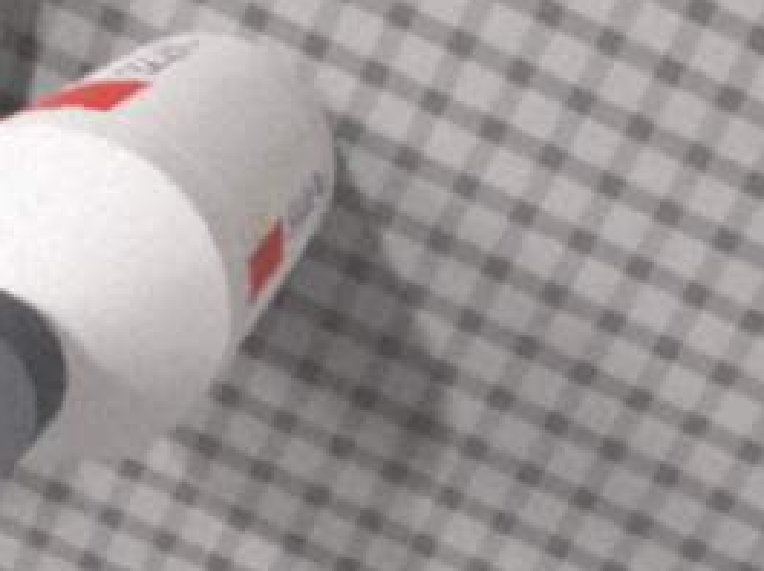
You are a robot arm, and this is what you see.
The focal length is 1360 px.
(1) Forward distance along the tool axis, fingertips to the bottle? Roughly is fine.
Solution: In the pointing direction, the distance still to close between the jaws and the bottle is 13 centimetres.
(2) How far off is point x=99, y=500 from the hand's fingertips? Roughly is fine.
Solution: From the fingertips, the distance to point x=99, y=500 comes to 32 centimetres.
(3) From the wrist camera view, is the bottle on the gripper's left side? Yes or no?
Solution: yes
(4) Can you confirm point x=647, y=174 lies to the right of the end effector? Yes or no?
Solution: yes
